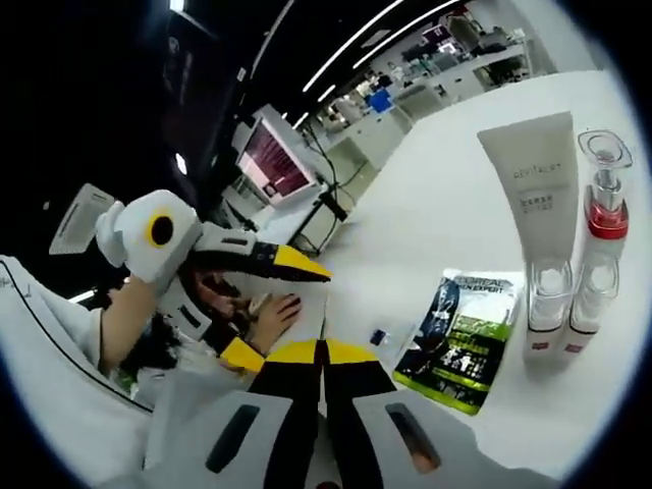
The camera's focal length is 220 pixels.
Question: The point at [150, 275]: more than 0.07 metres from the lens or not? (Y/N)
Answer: Y

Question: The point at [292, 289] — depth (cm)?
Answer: 57.4 centimetres from the camera.

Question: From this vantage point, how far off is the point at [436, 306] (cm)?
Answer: Roughly 23.7 centimetres from the viewpoint.

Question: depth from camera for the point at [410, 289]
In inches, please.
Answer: 11.6 inches.

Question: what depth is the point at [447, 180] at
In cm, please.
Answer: Roughly 40.5 centimetres from the viewpoint.

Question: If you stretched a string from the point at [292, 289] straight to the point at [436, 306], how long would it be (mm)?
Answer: ~407 millimetres

